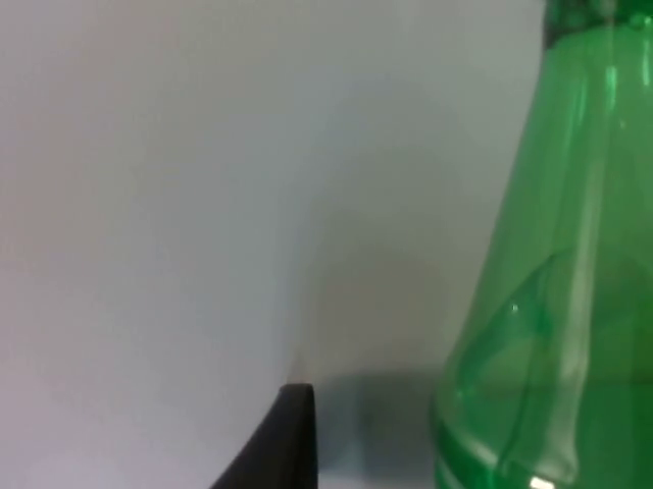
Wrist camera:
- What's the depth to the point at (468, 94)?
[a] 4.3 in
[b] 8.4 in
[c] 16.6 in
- [a] 4.3 in
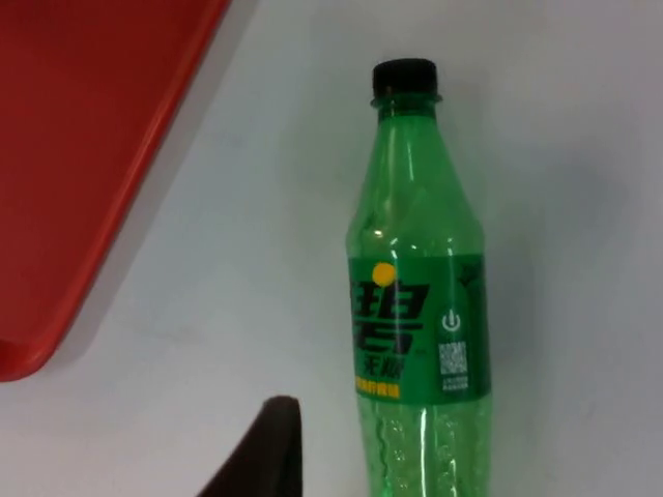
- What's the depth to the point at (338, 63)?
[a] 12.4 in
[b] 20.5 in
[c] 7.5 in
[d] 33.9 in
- [a] 12.4 in
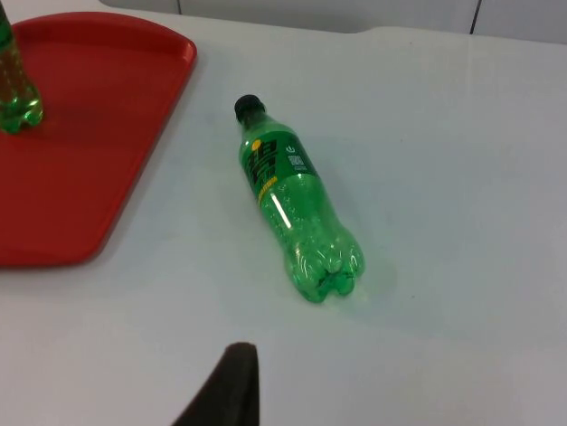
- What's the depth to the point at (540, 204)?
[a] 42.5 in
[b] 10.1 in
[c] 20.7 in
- [c] 20.7 in
